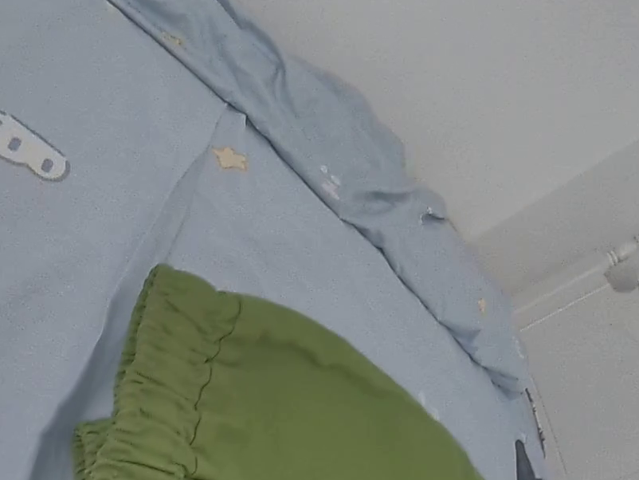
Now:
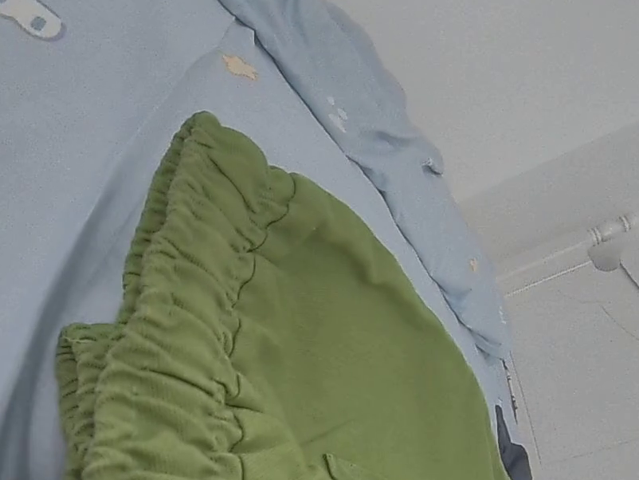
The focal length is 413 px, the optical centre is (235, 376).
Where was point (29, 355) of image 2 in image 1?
[54, 445]
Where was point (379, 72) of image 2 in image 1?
[375, 129]
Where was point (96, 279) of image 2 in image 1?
[102, 381]
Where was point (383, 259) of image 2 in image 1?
[333, 344]
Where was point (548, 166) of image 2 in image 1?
[560, 191]
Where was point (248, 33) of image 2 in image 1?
[240, 118]
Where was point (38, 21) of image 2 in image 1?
[47, 163]
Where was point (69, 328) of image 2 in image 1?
[80, 425]
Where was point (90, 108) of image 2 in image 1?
[93, 238]
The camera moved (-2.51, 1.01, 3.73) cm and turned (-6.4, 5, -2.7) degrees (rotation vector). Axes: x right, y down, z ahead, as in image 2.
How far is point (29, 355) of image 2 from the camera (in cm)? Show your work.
In image 1: (54, 445)
Lens distortion: too large to triangulate
Depth by eye ~ 8.5 cm
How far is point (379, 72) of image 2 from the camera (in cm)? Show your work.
In image 1: (375, 129)
Lens distortion: too large to triangulate
Depth by eye ~ 54.0 cm
